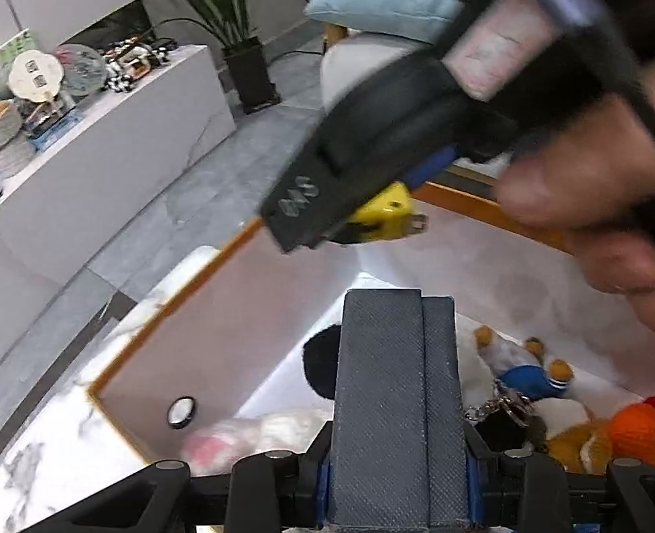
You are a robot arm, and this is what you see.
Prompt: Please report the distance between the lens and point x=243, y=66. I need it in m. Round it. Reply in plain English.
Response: Along the camera's viewing axis, point x=243, y=66 is 1.47 meters out.

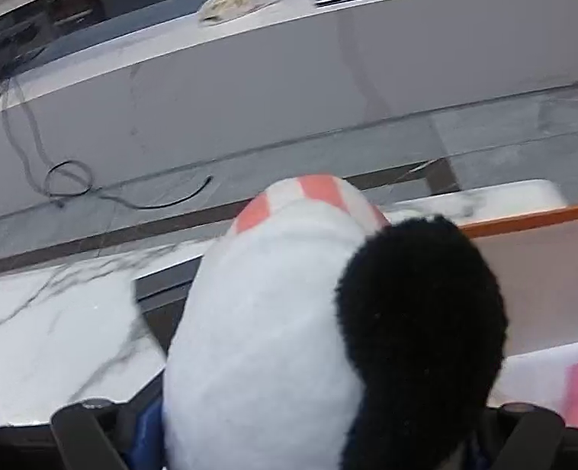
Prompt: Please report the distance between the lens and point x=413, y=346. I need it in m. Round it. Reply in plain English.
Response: Along the camera's viewing axis, point x=413, y=346 is 0.08 meters out.

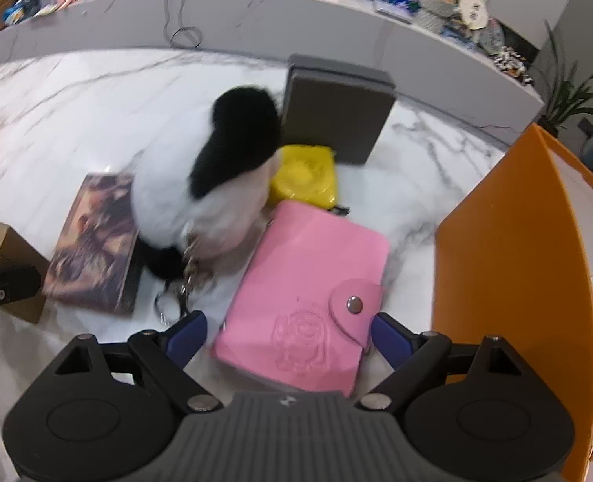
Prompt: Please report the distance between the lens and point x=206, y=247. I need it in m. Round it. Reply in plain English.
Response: Along the camera's viewing axis, point x=206, y=247 is 0.13 meters out.

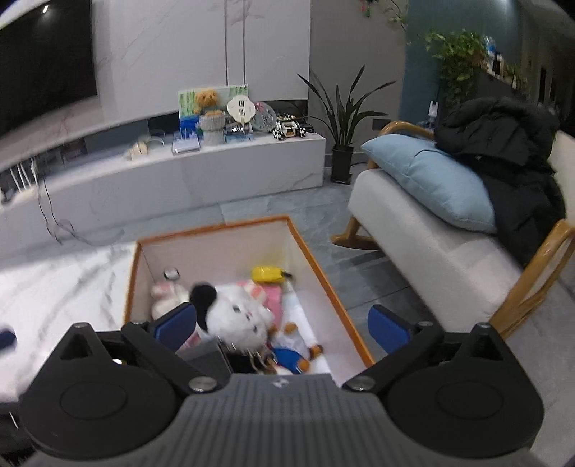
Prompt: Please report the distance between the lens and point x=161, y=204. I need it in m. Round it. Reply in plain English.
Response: Along the camera's viewing axis, point x=161, y=204 is 1.29 meters out.

